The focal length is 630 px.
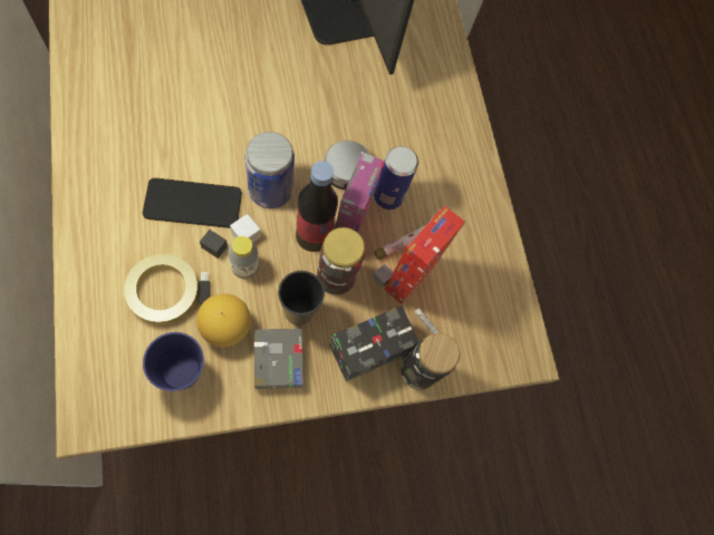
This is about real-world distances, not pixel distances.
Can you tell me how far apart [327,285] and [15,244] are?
0.631 metres

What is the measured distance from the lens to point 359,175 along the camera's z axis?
0.941 meters

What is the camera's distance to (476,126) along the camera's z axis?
1.188 metres

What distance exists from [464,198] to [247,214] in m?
0.386

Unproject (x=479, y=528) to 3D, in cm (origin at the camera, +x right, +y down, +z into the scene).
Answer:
(32.0, 68.8, 167.3)

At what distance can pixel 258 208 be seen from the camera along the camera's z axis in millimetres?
1079

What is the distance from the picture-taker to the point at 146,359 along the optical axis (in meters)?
0.904

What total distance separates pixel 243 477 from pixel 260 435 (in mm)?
114

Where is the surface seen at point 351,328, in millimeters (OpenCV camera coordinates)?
(-8, 91, 955)

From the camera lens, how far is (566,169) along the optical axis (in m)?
2.079

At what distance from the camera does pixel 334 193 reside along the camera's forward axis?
3.043 feet

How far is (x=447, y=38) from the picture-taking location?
1.249m

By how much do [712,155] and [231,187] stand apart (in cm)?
180.5

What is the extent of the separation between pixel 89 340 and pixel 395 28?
68.9 cm

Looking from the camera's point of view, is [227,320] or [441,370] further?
[227,320]

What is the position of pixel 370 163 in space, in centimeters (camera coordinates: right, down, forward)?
(2.0, -15.6, 95.1)

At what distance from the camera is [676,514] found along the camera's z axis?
174.8 cm

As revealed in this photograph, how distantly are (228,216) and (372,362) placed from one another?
349 millimetres

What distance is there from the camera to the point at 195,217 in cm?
105.2
